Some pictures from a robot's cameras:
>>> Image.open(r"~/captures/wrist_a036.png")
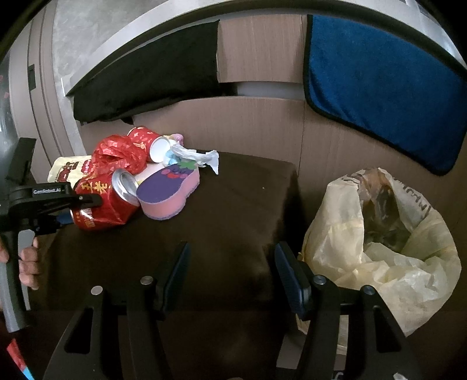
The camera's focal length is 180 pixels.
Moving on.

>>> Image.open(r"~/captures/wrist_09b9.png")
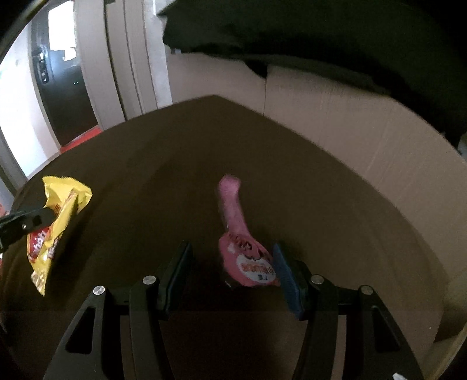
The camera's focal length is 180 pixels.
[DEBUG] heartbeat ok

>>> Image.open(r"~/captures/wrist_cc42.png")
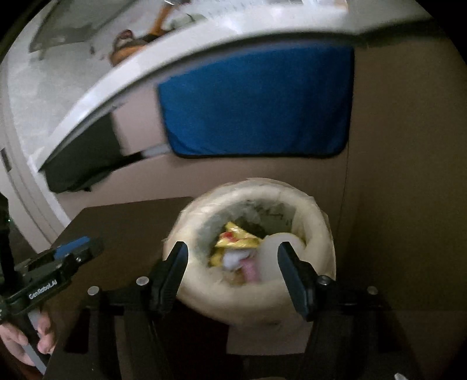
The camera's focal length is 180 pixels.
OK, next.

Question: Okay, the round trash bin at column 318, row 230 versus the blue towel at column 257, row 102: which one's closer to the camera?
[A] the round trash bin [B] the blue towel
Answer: A

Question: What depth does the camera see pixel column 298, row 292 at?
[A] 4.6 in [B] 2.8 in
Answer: B

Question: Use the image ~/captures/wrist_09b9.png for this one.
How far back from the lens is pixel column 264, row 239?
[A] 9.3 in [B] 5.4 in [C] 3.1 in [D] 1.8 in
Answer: B

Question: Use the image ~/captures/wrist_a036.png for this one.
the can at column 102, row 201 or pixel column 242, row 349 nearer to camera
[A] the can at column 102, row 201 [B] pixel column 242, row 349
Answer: B

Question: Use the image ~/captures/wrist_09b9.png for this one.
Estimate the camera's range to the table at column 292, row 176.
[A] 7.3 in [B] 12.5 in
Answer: A

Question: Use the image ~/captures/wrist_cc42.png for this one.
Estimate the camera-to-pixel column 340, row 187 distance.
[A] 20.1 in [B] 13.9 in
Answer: B

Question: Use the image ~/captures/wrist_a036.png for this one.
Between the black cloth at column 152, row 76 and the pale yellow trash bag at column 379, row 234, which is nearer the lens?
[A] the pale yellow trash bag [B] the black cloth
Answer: A

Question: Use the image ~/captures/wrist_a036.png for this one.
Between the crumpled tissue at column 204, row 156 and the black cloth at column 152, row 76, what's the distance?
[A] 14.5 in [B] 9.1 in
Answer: B

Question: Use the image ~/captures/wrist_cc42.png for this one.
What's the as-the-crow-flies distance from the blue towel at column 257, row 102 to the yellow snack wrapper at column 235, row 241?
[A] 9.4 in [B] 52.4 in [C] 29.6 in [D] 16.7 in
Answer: A

